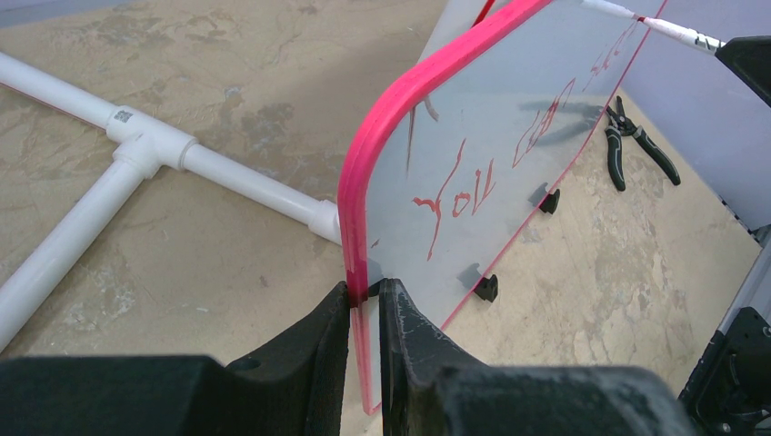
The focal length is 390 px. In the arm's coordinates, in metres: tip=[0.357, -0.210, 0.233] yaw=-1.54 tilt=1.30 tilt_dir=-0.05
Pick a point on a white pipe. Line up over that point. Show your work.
White pipe: at (25, 291)
Where the gripper would land: (370, 285)
Gap right in the picture ≈ -0.203 m
Gap up in the picture ≈ 0.030 m
Picture right, in the arm's axes = (cos(yaw), sin(yaw)) = (cos(-1.54), sin(-1.54)) = (0.031, -1.000)
Picture up, in the arm's axes = (-sin(yaw), cos(yaw)) = (1.000, 0.031)
Move = gap right * picture right + gap up * picture up = -0.203 * (0.031, -1.000) + 0.030 * (1.000, 0.031) = (0.024, 0.204) m
New position = tip + move = (0.357, -0.210) + (0.024, 0.204) = (0.381, -0.006) m
Length of the move = sqrt(0.024^2 + 0.204^2) = 0.205 m
Lined up to begin with (within 0.02 m)? 0.205 >= 0.02, so no
